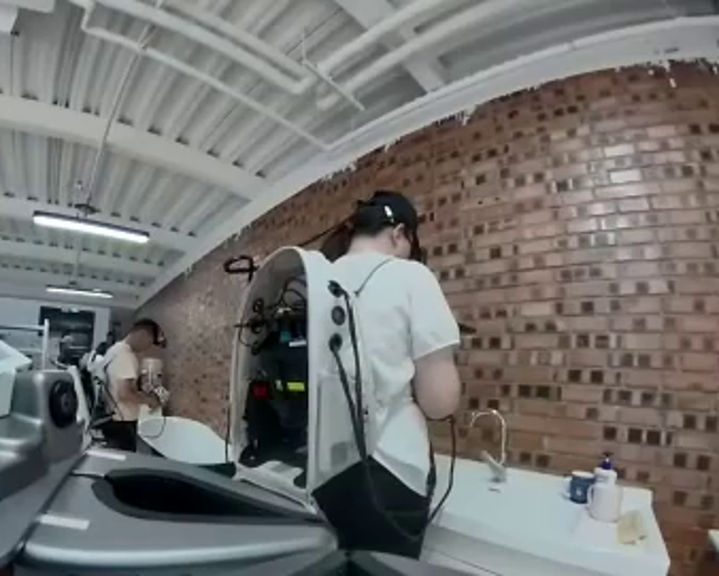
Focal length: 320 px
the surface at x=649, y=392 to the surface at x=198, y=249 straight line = 4.4 m.
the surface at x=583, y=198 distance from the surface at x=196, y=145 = 3.1 m.
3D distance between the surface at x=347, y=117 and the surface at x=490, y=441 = 2.5 m.
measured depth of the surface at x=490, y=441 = 1.1 m.
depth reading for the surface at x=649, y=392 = 0.8 m.
